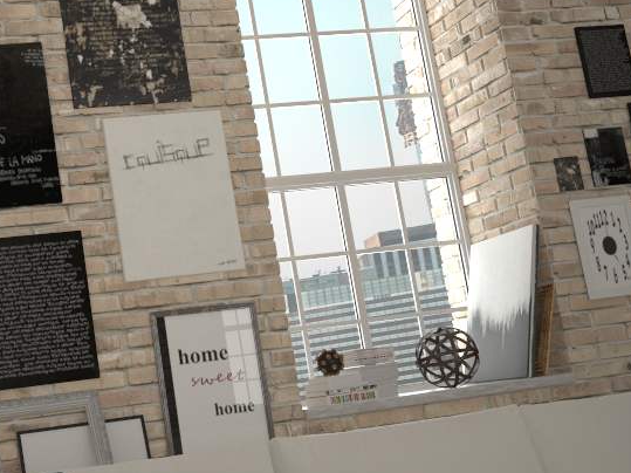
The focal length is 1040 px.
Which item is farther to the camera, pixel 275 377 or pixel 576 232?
pixel 576 232

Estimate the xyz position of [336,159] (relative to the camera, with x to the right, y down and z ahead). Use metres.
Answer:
(0.11, -0.43, 6.04)

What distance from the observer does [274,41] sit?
606cm

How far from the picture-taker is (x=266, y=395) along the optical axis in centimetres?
489

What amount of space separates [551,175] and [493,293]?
2.24 ft

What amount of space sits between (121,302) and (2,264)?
0.57 metres

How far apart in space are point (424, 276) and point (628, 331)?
41.8 inches

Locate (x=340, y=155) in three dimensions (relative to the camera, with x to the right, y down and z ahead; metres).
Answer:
(0.13, -0.46, 6.08)

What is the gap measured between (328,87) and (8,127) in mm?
2121

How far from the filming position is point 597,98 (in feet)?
19.5

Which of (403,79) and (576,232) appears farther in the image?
(403,79)

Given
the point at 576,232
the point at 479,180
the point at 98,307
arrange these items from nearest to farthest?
1. the point at 98,307
2. the point at 576,232
3. the point at 479,180

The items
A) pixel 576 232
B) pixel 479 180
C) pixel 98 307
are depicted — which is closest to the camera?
pixel 98 307

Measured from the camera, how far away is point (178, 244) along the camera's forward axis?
4842 mm

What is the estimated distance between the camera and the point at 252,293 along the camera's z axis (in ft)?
16.3

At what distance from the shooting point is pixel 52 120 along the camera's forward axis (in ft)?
15.6

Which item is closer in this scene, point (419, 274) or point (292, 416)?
point (292, 416)

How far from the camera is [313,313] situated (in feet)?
19.1

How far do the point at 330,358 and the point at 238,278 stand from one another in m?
0.64

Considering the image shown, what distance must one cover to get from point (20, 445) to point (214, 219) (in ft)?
4.55

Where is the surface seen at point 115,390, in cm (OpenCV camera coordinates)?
(-89, 69, 463)

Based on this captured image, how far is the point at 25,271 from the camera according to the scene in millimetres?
4538

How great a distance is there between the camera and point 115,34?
4.94 metres
